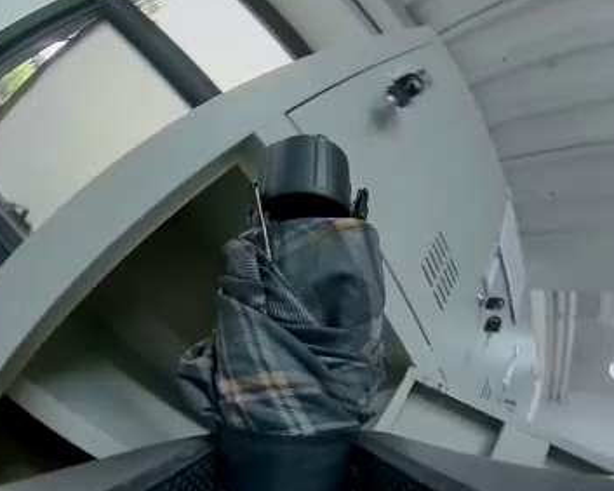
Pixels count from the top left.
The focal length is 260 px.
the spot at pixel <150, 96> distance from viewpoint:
86.8 cm
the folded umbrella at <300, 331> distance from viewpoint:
7.3 cm
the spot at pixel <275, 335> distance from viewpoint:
7.1 cm
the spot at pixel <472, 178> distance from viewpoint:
37.0 cm
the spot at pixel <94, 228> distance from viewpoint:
10.4 cm
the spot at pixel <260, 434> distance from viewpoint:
5.8 cm
